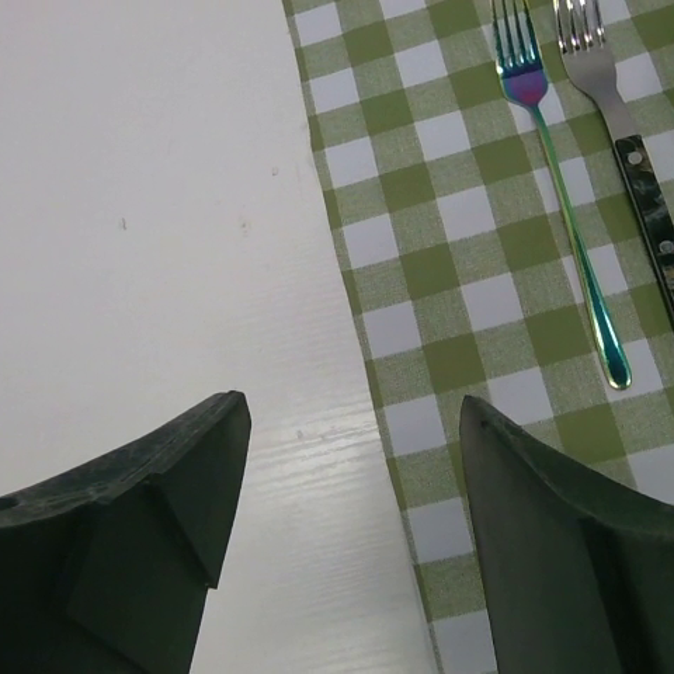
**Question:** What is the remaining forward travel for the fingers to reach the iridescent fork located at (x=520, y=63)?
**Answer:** 21.7 cm.

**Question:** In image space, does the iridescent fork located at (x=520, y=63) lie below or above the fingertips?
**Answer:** Above.

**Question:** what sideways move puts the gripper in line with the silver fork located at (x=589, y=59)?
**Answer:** 11.7 cm to the right.

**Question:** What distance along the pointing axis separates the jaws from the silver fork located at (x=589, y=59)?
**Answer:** 21.4 cm.

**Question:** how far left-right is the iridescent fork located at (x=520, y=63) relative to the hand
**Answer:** 8.3 cm to the right.

